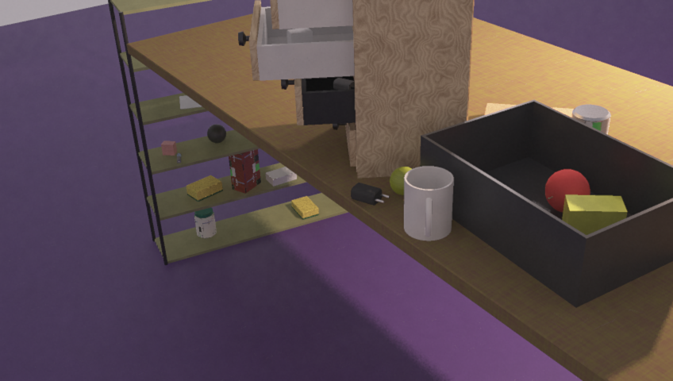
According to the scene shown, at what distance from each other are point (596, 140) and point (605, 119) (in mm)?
60

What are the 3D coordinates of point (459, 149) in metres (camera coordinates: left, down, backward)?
(-0.221, -0.073, -1.407)

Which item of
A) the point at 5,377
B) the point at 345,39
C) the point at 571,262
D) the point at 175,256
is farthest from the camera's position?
the point at 175,256

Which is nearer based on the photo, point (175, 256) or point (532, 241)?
point (532, 241)

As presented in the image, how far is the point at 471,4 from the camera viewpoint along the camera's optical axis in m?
1.313

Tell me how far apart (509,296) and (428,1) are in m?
0.505

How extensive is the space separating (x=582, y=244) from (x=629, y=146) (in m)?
0.296

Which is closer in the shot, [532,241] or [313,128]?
[532,241]

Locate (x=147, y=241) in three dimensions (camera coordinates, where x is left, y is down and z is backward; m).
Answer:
(0.698, 0.189, -2.897)

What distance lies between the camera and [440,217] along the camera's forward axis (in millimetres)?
1266

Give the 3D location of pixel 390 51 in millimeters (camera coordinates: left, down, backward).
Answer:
(-92, -238, -1348)

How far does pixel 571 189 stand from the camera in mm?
1292

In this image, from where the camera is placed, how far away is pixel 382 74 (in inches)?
53.88

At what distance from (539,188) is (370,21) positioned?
1.400ft

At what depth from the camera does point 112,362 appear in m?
2.345

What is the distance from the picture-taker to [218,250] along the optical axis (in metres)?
2.831

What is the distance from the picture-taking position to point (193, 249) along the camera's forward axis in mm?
2823

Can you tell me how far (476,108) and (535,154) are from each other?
0.856ft

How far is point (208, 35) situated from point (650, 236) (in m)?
1.421

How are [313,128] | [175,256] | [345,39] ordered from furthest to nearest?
[175,256] > [313,128] > [345,39]

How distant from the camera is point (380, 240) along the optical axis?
2.846 meters

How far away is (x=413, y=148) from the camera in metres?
1.446

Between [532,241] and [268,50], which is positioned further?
[268,50]
